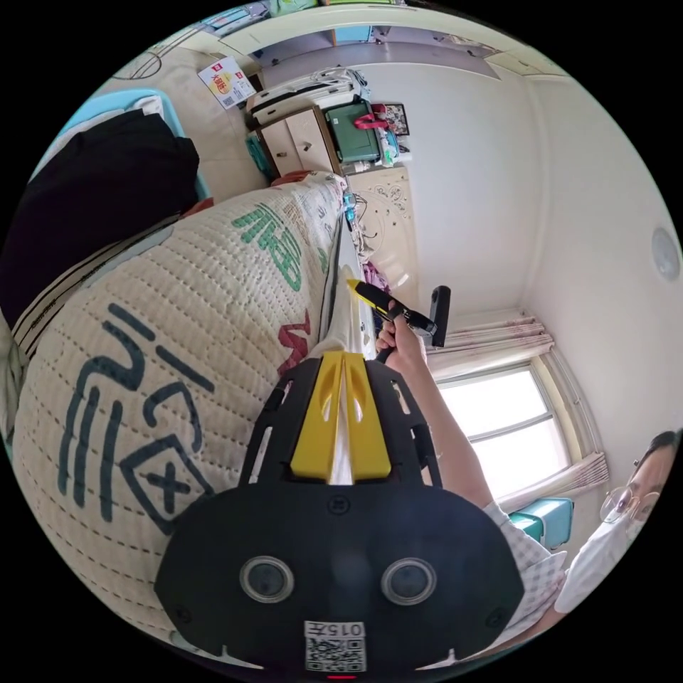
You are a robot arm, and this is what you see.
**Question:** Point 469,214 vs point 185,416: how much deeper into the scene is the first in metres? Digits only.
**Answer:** 1.54

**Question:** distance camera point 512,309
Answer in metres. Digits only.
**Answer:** 2.42

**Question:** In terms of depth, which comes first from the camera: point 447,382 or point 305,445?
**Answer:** point 305,445

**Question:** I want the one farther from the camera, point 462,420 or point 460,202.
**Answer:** point 462,420

